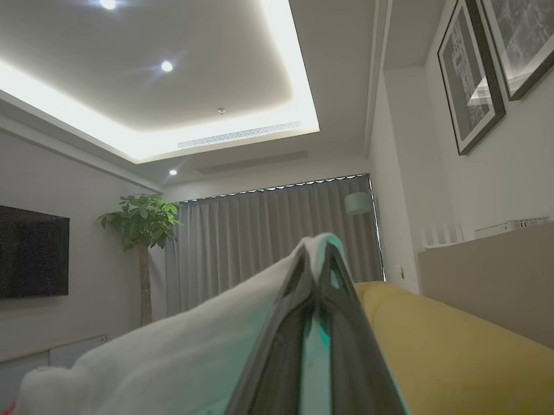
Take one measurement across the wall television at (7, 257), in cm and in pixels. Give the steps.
Physical size ≈ 71.5 cm
Opposite edges: (7, 206), (7, 299)
Size in the image = 299 - 206 = 93 px
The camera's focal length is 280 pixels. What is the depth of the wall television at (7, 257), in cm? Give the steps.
Distance = focal length · physical size / size in the image = 280 · 71.5 / 93 = 215.3 cm
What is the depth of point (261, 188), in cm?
405.9
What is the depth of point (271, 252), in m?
3.947
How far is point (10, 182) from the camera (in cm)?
222.7
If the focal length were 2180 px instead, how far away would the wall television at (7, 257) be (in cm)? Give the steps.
Distance = focal length · physical size / size in the image = 2180 · 71.5 / 93 = 1676.0 cm
